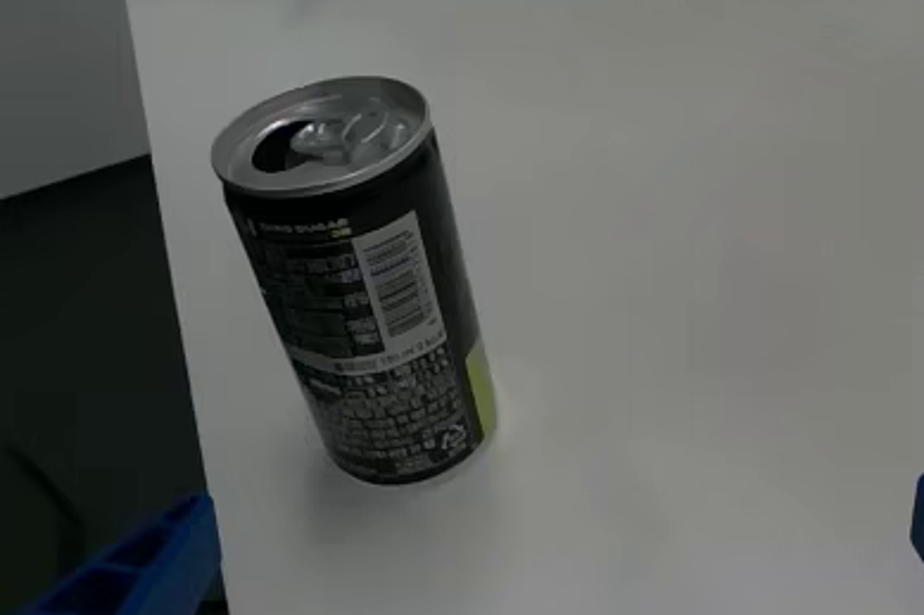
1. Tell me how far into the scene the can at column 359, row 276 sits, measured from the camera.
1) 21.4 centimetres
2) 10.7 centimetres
1
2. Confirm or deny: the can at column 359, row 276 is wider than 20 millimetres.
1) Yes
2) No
1
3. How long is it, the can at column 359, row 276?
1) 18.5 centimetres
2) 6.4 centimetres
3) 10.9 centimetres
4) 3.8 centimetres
3
